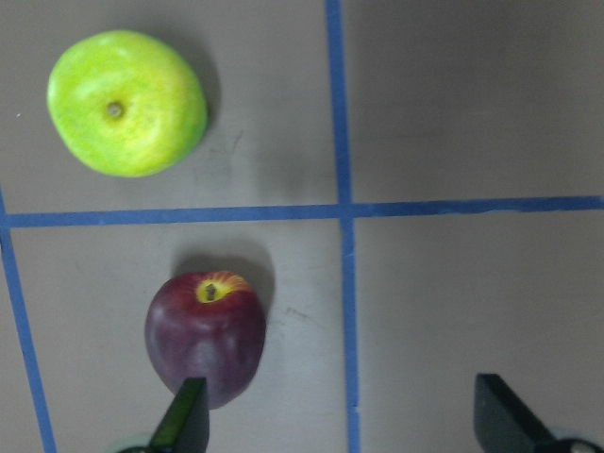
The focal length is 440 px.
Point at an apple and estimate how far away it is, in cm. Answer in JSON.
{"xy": [126, 101], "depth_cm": 21.6}
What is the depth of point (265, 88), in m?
0.267
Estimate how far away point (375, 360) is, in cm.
31.0
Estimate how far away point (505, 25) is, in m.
0.259
